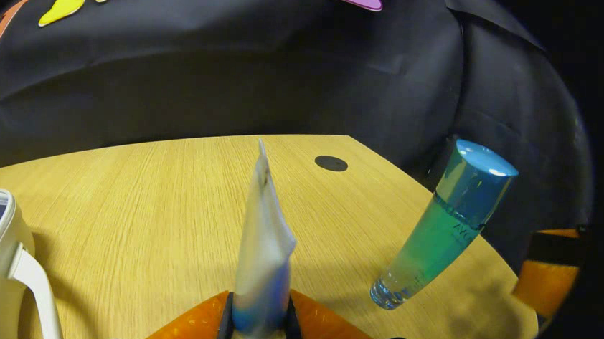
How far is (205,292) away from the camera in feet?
0.403

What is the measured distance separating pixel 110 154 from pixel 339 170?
1.212 ft

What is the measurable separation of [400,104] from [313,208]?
42.7 cm

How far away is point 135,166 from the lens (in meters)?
0.252

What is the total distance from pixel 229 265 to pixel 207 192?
0.356ft

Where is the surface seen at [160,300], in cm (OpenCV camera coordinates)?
(-9.2, 9.8, 10.5)

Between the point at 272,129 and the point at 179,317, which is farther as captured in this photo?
the point at 272,129

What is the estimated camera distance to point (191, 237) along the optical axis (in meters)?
0.166

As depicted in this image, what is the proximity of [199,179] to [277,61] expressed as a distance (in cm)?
26.5

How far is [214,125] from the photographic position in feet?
1.232

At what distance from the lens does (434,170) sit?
1.965 feet

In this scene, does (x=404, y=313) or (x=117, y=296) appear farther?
(x=404, y=313)

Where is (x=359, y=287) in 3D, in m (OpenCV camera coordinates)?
(0.050, 0.102, 0.154)

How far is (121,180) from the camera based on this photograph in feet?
0.710

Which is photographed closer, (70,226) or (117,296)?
(117,296)

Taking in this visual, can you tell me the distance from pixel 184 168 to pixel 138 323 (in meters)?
0.222

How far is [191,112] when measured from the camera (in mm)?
341

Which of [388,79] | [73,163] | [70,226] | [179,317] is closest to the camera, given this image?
[179,317]

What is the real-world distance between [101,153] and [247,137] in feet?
0.873

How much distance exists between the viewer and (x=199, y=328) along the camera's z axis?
7.3 cm

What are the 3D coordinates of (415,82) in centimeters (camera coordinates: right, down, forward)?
(29.0, -25.3, 47.9)

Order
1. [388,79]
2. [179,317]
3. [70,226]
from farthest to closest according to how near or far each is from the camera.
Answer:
[388,79], [70,226], [179,317]

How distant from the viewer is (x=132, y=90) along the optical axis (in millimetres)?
270
